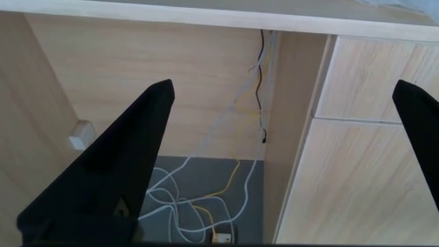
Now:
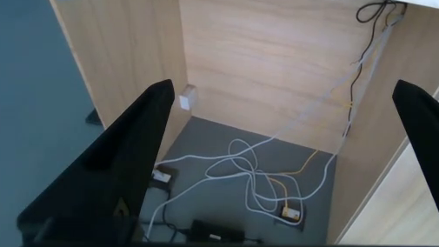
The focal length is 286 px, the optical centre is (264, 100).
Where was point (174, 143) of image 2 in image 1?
hidden
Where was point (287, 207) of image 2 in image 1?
[216, 234]
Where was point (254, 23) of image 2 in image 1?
[132, 43]
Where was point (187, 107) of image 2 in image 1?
[81, 146]
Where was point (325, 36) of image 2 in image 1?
[216, 46]
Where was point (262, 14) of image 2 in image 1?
[138, 31]
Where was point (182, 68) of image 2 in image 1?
[64, 105]
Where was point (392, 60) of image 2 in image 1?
[284, 65]
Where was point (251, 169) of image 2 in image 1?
[172, 199]
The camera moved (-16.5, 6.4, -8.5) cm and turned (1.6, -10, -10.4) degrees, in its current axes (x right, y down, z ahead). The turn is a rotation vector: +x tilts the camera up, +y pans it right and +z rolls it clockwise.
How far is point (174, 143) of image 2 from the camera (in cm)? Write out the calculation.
Match in image 1: hidden, so can't triangulate
Depth by eye ≈ 127.4 cm
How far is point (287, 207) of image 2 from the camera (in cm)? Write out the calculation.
Match in image 1: (216, 234)
Lens distortion: small
With the camera's turn undone = (216, 234) rotated by (-1.6, 10, 10.4) degrees = (242, 235)
Parallax in x = 242 - 287 = -45 px
Pixels from centre = 242 - 264 = -22 px
Depth = (focal length * move right - pixels from centre * move ahead) / parallax = (286 * (-16.5) - (-22) * (-8.5)) / (-45) = (-4719 - 187) / (-45) = -4906 / (-45) = 109.0 cm
